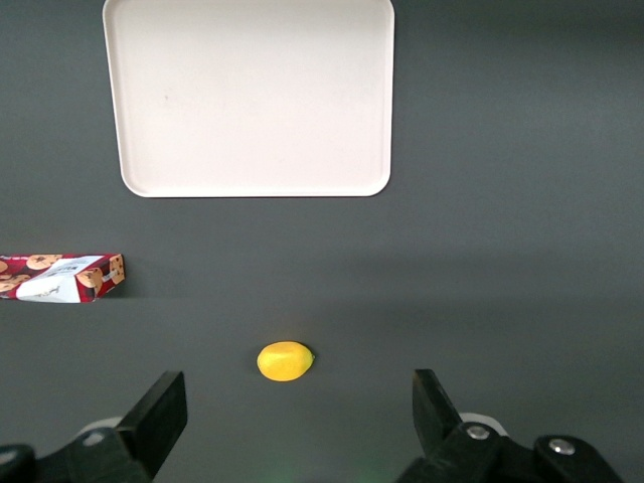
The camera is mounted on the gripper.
distance between the surface at [292, 428] and the surface at [22, 131]: 0.603m.
lens-to-surface at [612, 212] distance: 0.561m.
distance from the surface at [612, 212] to the surface at [52, 315]: 0.858m.
sensor-to-surface at [292, 428] distance: 0.649m.
depth of the surface at [52, 315]: 0.608m.
camera depth of the surface at [22, 131]: 0.544m.
measured depth of the surface at [388, 309]: 0.597m.
the surface at [583, 208] depth from viewpoint: 0.560m.
